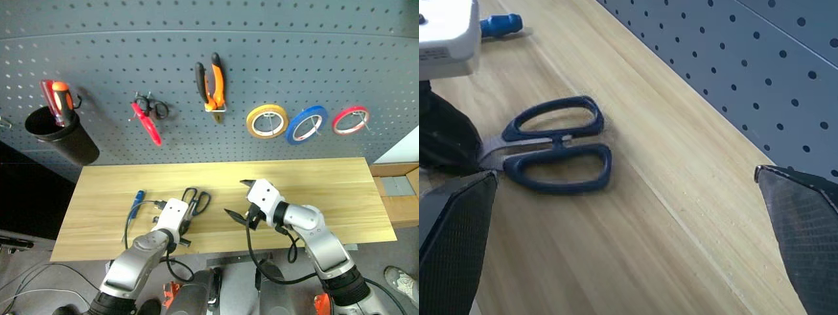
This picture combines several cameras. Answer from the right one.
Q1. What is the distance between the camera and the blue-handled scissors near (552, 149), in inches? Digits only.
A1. 11.5

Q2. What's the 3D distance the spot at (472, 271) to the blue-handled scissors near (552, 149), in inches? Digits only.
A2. 8.4

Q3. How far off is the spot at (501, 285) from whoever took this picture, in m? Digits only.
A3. 0.233

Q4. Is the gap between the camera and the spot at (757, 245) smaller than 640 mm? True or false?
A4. True.

